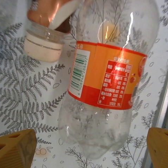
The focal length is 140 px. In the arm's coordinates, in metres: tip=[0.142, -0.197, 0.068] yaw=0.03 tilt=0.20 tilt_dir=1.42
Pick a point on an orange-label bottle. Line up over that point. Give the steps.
Orange-label bottle: pixel (100, 80)
Where the gripper would land: (89, 101)
Error right in the image ≈ 0.007 m
Error up in the image ≈ 0.036 m
Image right, in the arm's axes = (cos(yaw), sin(yaw)) = (cos(0.03), sin(0.03)) = (1.000, 0.030)
Image up, in the arm's axes = (-sin(yaw), cos(yaw)) = (-0.030, 1.000)
Move = error right × image right + error up × image up = 0.007 × (1.000, 0.030) + 0.036 × (-0.030, 1.000) = (0.006, 0.036) m
New position = tip + move = (0.142, -0.197) + (0.006, 0.036) = (0.148, -0.161) m
Distance to move = √(0.006² + 0.036²) = 0.036 m
Already lined up (within 0.02 m)? 0.036 ≥ 0.02, so no
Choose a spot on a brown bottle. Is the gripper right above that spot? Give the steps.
Brown bottle: pixel (45, 42)
Where the gripper would land: (89, 101)
Error right in the image ≈ -0.035 m
Error up in the image ≈ 0.063 m
Image right, in the arm's axes = (cos(yaw), sin(yaw)) = (cos(0.03), sin(0.03)) = (1.000, 0.030)
Image up, in the arm's axes = (-sin(yaw), cos(yaw)) = (-0.030, 1.000)
Move = error right × image right + error up × image up = -0.035 × (1.000, 0.030) + 0.063 × (-0.030, 1.000) = (-0.037, 0.062) m
New position = tip + move = (0.142, -0.197) + (-0.037, 0.062) = (0.105, -0.135) m
Distance to move = √((-0.037)² + 0.062²) = 0.072 m
Lined up (within 0.02 m)? 0.072 ≥ 0.02, so no
